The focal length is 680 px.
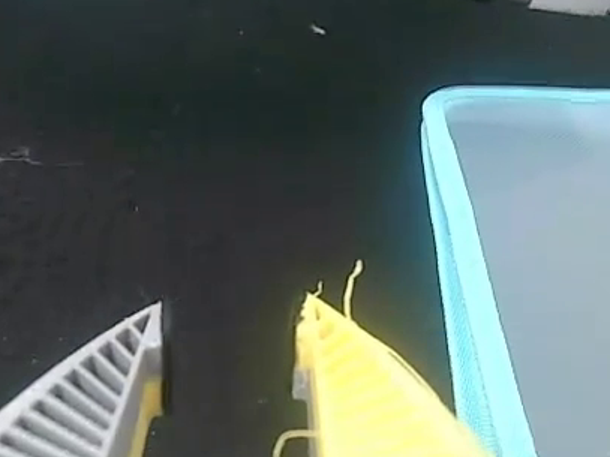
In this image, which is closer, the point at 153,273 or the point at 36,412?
the point at 36,412

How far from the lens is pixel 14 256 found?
0.841 ft

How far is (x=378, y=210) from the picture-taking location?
0.294 m

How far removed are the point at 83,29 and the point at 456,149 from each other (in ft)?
0.690

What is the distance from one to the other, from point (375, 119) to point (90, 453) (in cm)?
26.7

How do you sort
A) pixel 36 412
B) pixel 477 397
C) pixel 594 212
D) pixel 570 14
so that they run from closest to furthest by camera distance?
1. pixel 36 412
2. pixel 477 397
3. pixel 594 212
4. pixel 570 14

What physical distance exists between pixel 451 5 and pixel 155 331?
0.352 m

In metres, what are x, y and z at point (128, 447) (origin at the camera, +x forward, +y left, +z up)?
(0.102, 0.027, -0.033)

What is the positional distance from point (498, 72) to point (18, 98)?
0.247 m

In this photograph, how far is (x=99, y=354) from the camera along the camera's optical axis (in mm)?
112

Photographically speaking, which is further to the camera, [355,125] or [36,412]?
[355,125]

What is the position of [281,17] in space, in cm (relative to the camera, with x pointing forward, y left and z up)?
(39.3, 1.4, 12.2)

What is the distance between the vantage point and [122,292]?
0.250m

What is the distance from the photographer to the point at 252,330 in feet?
0.805

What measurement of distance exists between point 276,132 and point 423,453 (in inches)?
9.50

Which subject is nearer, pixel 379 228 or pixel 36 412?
pixel 36 412

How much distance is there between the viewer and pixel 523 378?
0.244 meters

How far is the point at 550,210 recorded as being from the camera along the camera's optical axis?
303 mm

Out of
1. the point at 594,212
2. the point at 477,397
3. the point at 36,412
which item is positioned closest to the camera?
the point at 36,412

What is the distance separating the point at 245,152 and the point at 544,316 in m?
0.143

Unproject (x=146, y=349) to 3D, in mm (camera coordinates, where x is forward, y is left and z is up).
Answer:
(117, 28, -21)

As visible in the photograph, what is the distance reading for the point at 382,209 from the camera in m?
0.295

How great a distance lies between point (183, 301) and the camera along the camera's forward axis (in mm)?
250
